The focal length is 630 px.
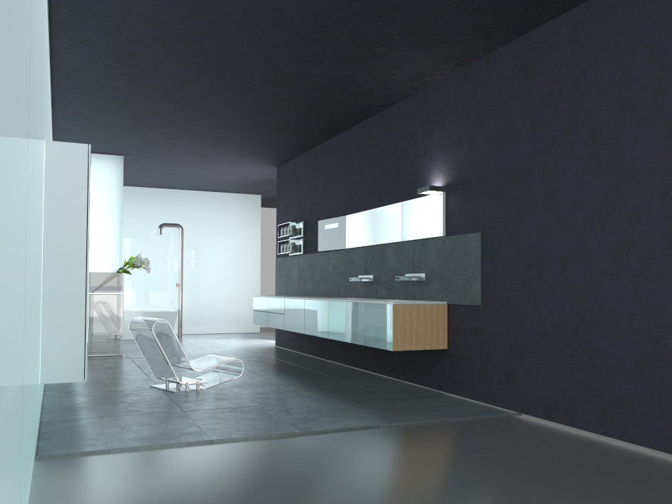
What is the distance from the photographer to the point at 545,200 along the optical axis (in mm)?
6058

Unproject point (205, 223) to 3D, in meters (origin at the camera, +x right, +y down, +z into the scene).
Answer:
(-3.45, -0.76, 16.71)

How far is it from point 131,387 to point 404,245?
154 inches

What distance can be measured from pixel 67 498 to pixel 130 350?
29.2 ft

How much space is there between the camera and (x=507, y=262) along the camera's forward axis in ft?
21.4

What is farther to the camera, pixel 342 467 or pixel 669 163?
pixel 669 163

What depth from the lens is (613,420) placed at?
5.23 m

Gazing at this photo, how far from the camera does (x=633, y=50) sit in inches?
204

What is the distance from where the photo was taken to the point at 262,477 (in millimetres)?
4169

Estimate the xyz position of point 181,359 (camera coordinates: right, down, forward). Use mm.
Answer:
(-1872, 1298, 7600)

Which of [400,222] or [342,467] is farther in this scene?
[400,222]

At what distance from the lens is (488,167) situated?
687 cm

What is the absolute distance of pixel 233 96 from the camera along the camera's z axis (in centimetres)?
850

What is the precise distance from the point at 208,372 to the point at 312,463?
4967mm

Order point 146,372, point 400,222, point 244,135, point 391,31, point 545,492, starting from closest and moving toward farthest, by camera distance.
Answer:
point 545,492
point 391,31
point 400,222
point 146,372
point 244,135

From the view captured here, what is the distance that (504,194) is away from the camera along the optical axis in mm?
6609

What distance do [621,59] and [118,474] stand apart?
16.5ft

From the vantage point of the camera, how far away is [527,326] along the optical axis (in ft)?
20.4

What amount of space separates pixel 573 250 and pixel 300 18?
3327mm

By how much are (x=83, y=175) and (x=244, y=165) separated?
293 inches

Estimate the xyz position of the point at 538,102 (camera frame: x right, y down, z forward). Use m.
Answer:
(1.96, -1.45, 6.18)

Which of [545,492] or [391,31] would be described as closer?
[545,492]

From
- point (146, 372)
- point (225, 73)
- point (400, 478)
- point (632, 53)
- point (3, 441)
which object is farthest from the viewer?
point (146, 372)
